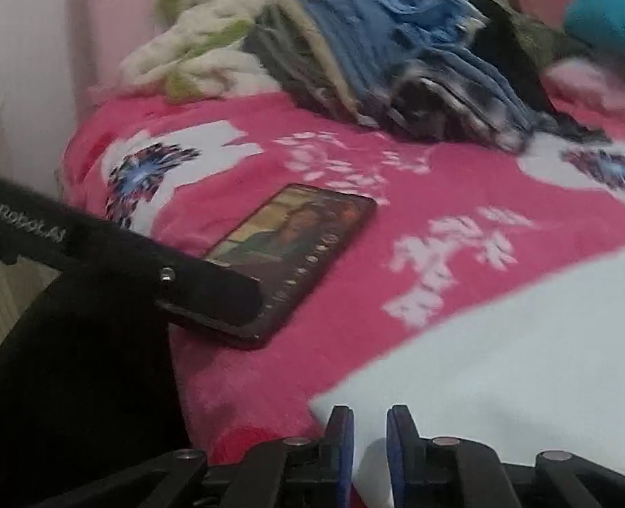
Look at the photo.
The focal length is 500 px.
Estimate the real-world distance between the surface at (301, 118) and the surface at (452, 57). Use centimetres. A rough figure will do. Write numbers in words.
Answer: nineteen centimetres
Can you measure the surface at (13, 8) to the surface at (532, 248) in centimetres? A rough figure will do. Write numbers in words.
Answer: eighty-seven centimetres
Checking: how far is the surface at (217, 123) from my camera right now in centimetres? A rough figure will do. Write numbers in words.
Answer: fifty-six centimetres
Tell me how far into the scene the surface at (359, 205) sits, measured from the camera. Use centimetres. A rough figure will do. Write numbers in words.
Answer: thirty-five centimetres
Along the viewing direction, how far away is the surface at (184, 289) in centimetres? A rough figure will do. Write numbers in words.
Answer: sixteen centimetres
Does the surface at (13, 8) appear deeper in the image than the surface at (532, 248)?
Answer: yes
